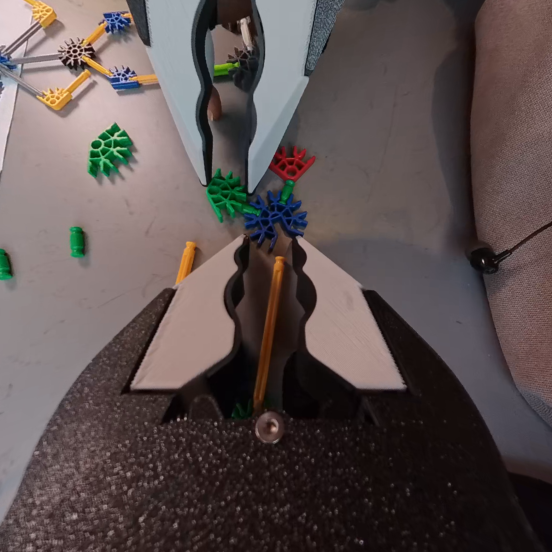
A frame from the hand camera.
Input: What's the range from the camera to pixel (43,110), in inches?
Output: From the lens, pixel (43,110) is about 6.4in away.
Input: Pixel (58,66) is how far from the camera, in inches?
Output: The z-distance from the camera to pixel (58,66) is 6.7in.
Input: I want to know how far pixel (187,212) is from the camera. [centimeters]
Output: The z-distance from the camera to pixel (187,212) is 15.7cm.
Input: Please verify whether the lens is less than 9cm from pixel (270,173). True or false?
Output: false
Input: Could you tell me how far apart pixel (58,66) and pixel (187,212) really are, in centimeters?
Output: Pixel (58,66) and pixel (187,212) are 14.4cm apart.
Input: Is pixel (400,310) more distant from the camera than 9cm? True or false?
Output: true
